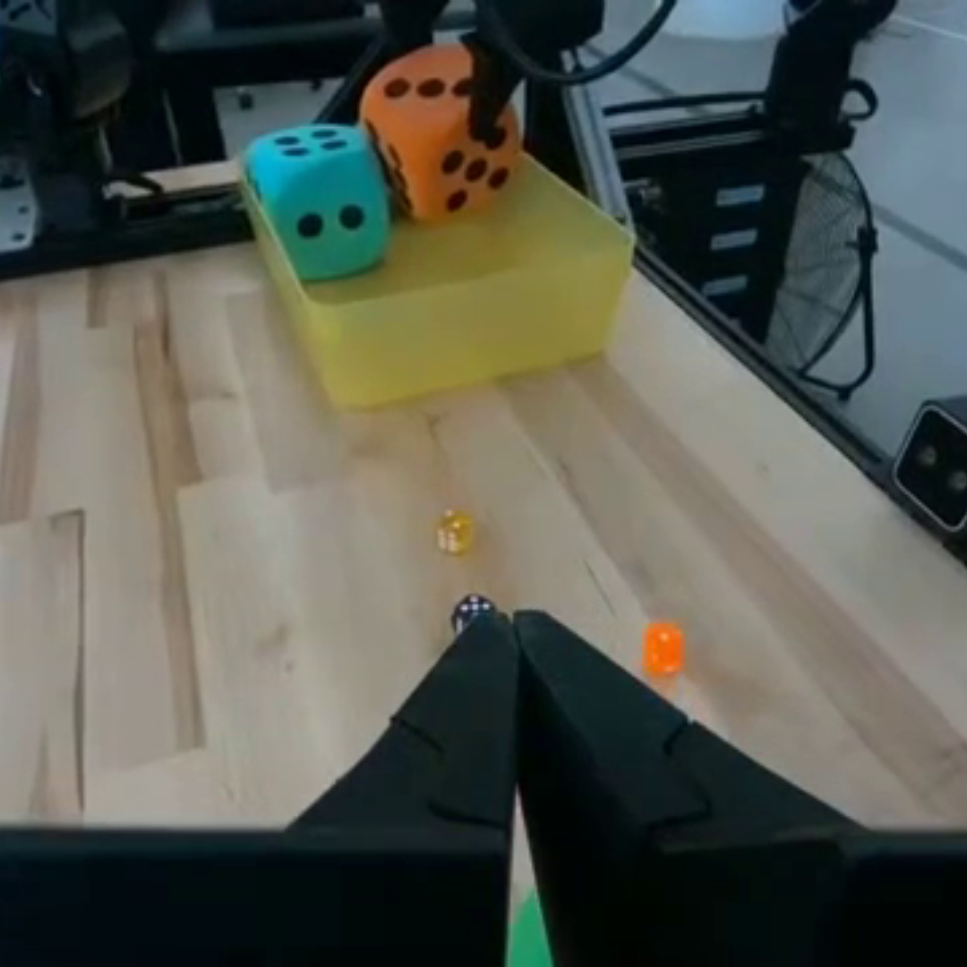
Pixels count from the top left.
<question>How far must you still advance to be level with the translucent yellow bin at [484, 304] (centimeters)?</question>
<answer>37 cm.</answer>
